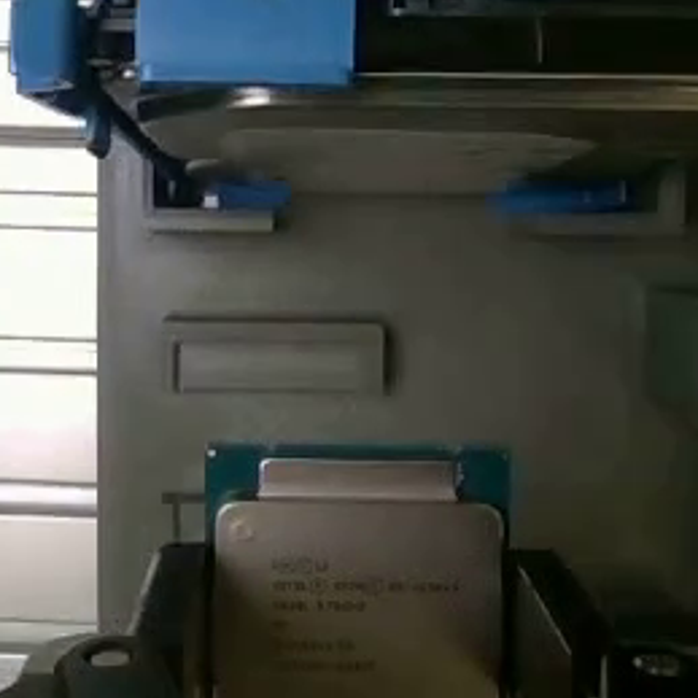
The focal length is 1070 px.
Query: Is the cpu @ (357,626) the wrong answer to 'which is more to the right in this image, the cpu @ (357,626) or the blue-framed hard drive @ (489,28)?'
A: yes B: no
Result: A
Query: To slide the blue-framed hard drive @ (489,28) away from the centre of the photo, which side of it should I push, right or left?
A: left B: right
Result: A
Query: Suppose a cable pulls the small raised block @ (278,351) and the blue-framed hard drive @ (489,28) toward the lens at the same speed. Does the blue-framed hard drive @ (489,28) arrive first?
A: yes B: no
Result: A
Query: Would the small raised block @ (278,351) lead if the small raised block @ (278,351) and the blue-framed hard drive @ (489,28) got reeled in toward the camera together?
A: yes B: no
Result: B
